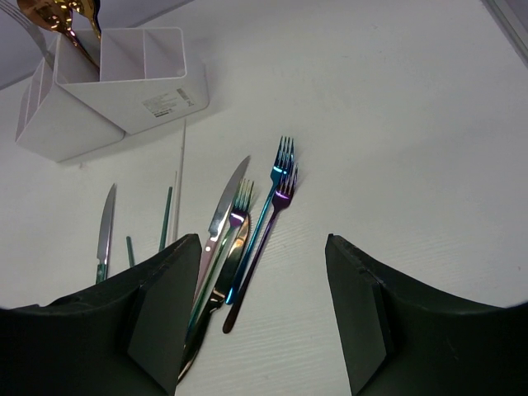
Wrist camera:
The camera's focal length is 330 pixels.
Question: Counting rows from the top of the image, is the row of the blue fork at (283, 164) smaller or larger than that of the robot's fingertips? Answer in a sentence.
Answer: The row number is smaller for the blue fork at (283, 164).

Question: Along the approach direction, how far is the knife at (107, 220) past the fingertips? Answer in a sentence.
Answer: I'd say 19.8 centimetres.

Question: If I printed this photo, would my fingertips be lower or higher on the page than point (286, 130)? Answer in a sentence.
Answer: The fingertips are lower in the photo.

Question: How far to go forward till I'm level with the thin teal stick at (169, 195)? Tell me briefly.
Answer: 21.2 centimetres more.

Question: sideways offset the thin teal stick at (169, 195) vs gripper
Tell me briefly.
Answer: Just about 12.8 centimetres to the left.

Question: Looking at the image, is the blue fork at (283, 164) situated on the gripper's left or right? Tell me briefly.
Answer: Hmm, right.

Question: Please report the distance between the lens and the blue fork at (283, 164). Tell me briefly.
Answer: Somewhere near 40.7 centimetres.

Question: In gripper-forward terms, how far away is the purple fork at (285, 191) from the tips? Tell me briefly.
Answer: Around 18.3 centimetres to go.

